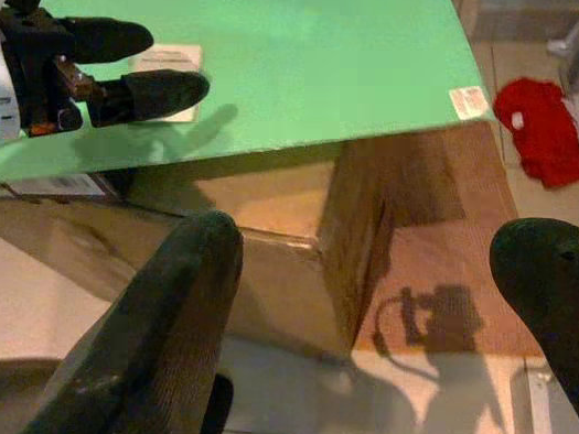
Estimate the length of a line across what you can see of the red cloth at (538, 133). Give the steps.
Actual span ≈ 11.7 cm
Edge pixels: (514, 143), (571, 120)
Apparent span = √((571 - 514)² + (143 - 120)²) = 61 px
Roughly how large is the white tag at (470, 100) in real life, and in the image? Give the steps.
Actual span ≈ 2.4 cm
Edge pixels: (454, 106), (485, 96)
Apparent span = √((485 - 454)² + (106 - 96)²) = 33 px
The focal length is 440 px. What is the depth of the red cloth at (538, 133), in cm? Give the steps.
Distance = focal length · actual span / apparent span = 440 · 11.7 / 61 = 84.4 cm
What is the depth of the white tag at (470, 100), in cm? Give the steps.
Distance = focal length · actual span / apparent span = 440 · 2.4 / 33 = 32.0 cm
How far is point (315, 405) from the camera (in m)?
0.710
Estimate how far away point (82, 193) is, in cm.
33.3
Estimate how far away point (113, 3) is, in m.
0.387
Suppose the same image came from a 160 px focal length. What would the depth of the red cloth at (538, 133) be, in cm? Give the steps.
Distance = focal length · actual span / apparent span = 160 · 11.7 / 61 = 30.7 cm
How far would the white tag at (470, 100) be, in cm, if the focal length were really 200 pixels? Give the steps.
Distance = focal length · actual span / apparent span = 200 · 2.4 / 33 = 14.5 cm
